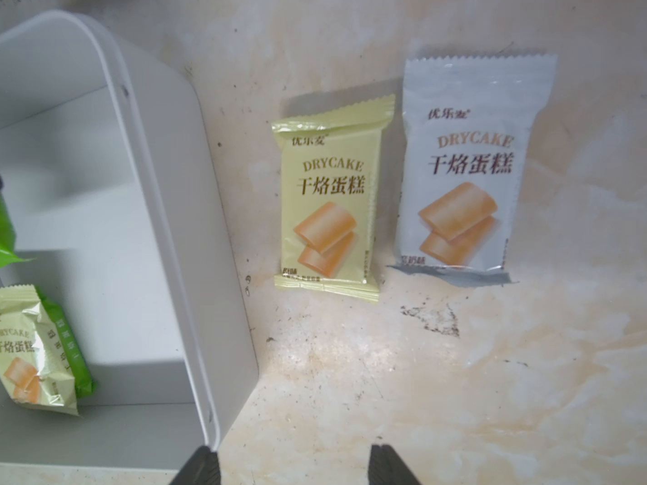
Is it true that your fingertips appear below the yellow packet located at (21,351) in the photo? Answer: Yes
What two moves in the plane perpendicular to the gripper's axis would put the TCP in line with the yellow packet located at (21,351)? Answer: Left 17.0 cm, then down 3.6 cm
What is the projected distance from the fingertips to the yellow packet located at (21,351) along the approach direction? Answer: 8.4 cm
